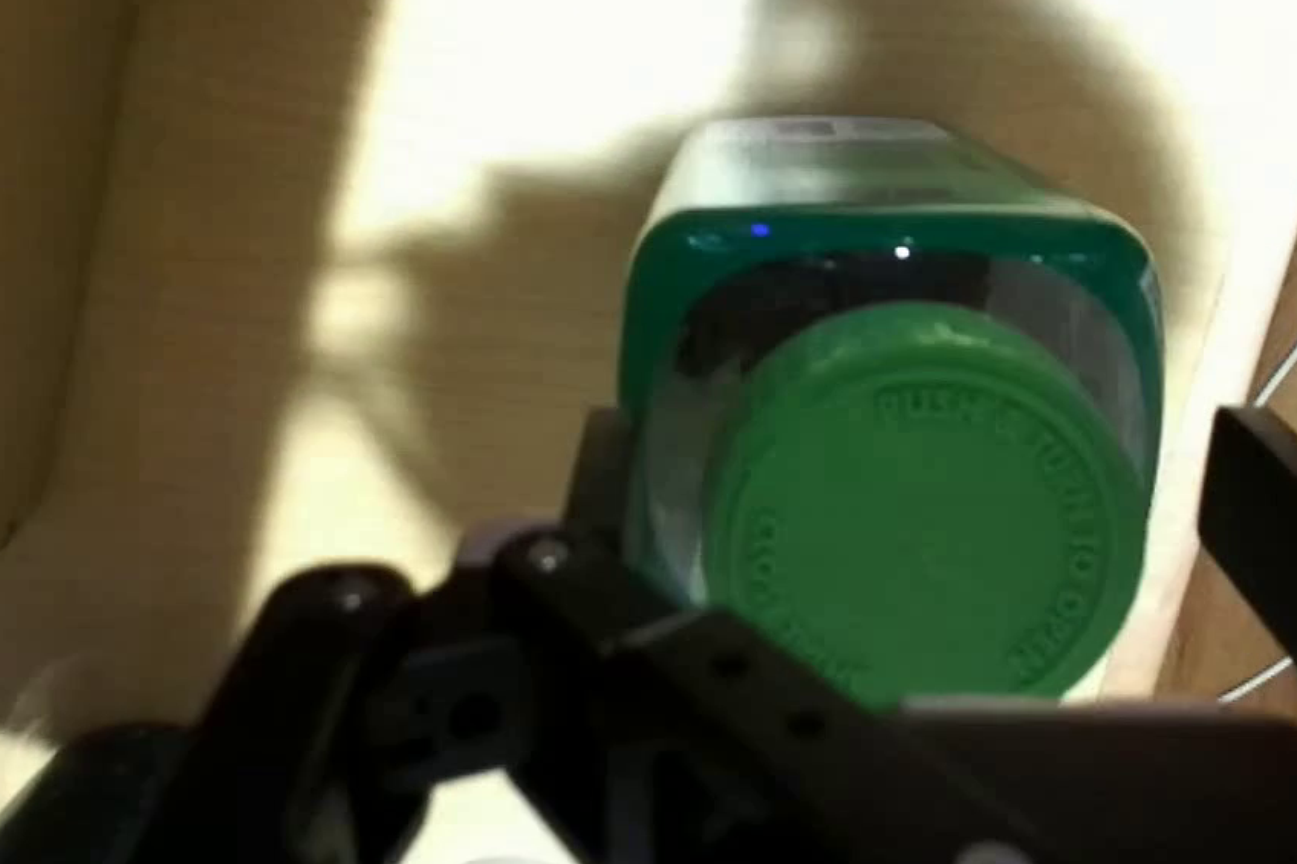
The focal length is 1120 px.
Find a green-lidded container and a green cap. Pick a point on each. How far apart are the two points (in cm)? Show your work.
Green-lidded container: at (895, 332), depth ≈ 14.0 cm
Green cap: at (923, 542), depth ≈ 14.3 cm
Gap in the image plane ≈ 2.7 cm
Depth gap = 14.3 − 14.0 = 0.3 cm
Distance = √(gap in the image plane² + depth gap²) = √(2.7² + 0.3²) = 2.7 cm
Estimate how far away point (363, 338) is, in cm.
33.3
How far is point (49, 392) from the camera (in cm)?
32.1
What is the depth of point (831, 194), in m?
0.18
